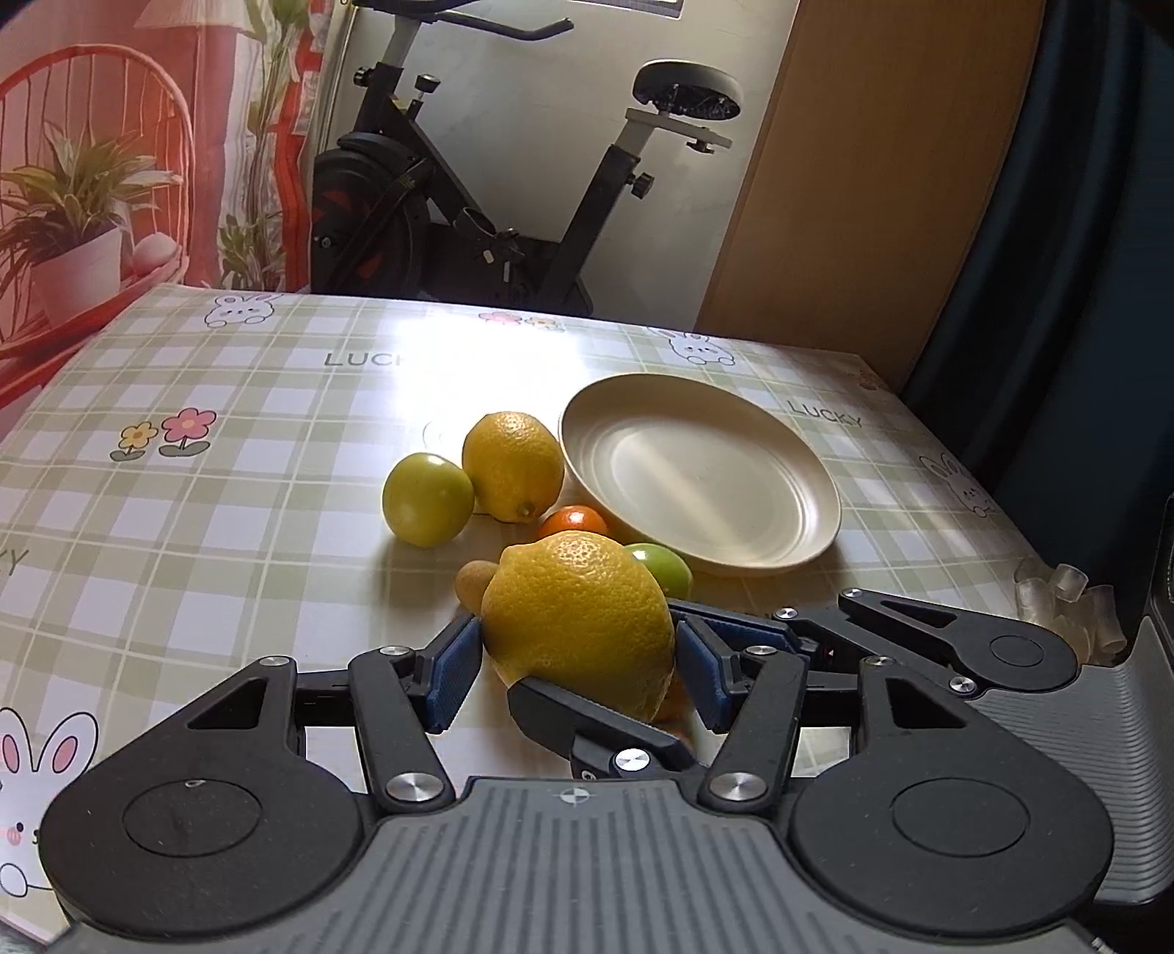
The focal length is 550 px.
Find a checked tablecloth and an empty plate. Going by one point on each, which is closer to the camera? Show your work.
Checked tablecloth: at (221, 470), depth ~ 28.2 cm
Empty plate: at (808, 544), depth ~ 31.7 cm
Depths: 28.2 < 31.7
Closer to the camera: checked tablecloth
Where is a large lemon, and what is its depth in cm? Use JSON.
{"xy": [580, 624], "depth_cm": 13.4}
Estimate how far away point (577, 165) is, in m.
1.21
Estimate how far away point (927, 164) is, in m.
0.48
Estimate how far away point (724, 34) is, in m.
0.87
